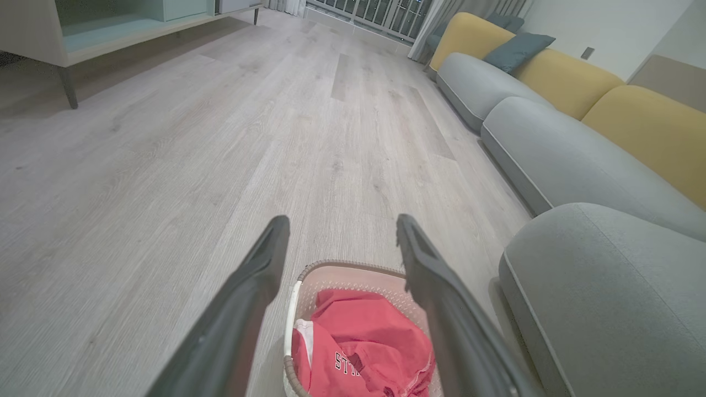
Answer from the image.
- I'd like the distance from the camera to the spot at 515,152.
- Approximately 1444 millimetres.
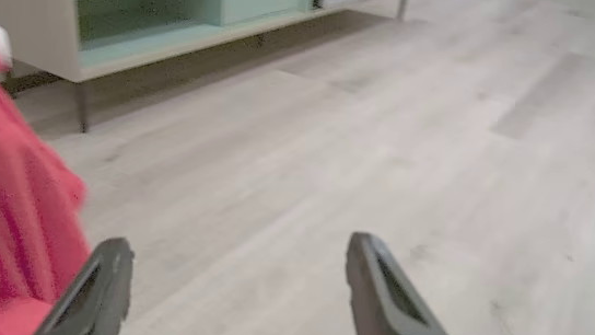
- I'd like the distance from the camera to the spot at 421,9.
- Approximately 3178 millimetres.
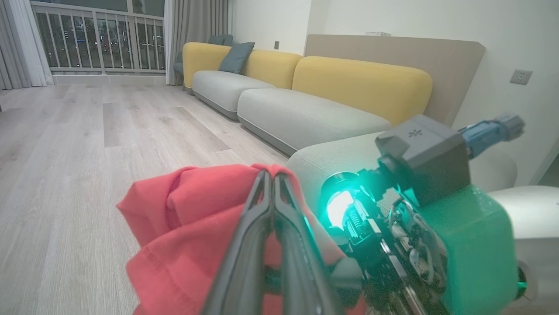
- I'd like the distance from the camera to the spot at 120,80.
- Approximately 3302 millimetres.
